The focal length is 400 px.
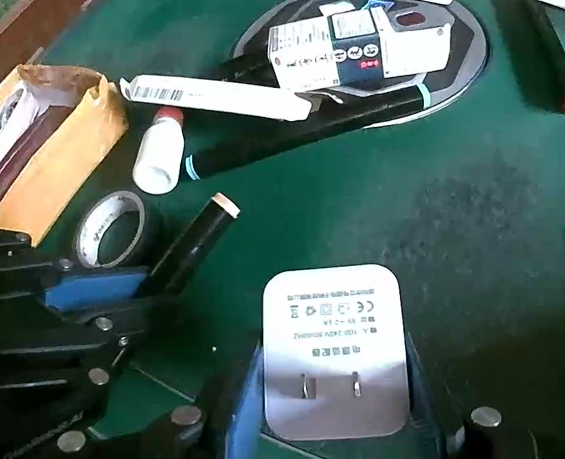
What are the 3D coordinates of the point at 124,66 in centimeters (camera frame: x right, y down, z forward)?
(-15.7, -15.6, 34.3)

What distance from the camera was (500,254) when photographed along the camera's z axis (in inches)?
6.55

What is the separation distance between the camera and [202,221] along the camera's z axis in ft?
0.611

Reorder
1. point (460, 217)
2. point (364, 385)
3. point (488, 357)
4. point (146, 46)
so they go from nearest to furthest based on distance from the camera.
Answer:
point (364, 385), point (488, 357), point (460, 217), point (146, 46)

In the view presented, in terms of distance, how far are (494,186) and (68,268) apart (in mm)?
208

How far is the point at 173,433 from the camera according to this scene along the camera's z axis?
7.3 cm

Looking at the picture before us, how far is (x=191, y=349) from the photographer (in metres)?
0.187

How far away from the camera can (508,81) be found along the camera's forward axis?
0.215 meters

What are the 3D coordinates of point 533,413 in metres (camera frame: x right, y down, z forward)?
(0.102, 0.077, 0.128)

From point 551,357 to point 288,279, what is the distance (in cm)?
12.1

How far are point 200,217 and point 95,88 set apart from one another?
0.153 metres

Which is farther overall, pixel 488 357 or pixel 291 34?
pixel 291 34

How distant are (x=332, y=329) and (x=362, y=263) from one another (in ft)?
0.266

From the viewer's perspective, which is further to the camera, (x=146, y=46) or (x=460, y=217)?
(x=146, y=46)

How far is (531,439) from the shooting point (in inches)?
2.35

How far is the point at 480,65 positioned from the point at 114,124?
0.855 ft

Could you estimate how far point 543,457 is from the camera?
5.8 centimetres

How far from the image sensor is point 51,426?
0.291ft

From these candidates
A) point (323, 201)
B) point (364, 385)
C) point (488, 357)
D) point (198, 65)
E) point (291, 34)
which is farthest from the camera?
point (198, 65)

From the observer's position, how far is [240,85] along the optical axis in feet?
0.735

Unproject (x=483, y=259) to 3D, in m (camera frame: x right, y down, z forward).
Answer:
(0.093, 0.014, 0.168)

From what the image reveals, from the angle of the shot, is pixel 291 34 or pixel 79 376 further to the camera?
pixel 291 34

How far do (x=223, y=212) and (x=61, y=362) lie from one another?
101mm
